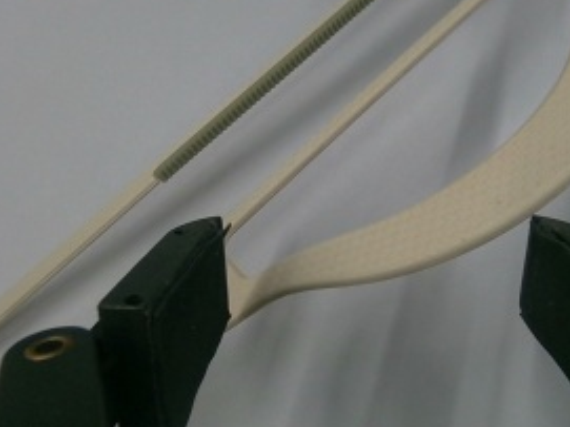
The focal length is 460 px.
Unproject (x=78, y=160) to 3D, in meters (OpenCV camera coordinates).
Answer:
(-0.094, -0.024, 0.220)

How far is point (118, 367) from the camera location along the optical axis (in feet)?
0.234

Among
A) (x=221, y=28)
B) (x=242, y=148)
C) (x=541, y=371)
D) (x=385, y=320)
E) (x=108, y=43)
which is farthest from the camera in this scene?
(x=108, y=43)

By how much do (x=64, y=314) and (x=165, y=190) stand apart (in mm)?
60

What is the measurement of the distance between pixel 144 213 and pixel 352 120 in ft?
0.304

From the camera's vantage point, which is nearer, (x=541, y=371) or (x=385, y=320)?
(x=541, y=371)

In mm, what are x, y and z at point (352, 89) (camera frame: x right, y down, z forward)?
(29, -53, 196)

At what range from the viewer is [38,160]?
22.9cm

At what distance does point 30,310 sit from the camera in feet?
0.592

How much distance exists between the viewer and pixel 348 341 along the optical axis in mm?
137

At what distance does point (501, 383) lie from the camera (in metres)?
0.118

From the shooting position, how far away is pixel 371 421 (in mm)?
123

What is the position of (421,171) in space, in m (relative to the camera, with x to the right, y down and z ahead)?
(0.050, -0.015, 0.163)

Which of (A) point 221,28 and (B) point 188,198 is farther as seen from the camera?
(A) point 221,28

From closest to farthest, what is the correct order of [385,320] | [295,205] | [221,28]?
[385,320]
[295,205]
[221,28]

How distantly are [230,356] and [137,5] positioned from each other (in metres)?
0.229

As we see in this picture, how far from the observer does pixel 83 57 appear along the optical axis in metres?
0.268

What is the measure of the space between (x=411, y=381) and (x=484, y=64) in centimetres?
13.2

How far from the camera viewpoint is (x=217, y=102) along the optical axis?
0.216 meters

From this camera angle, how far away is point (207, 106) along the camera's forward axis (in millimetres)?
216

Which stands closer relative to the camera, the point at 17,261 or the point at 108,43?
the point at 17,261

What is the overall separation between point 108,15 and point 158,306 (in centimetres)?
26.7

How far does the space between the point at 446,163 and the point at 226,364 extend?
103 millimetres
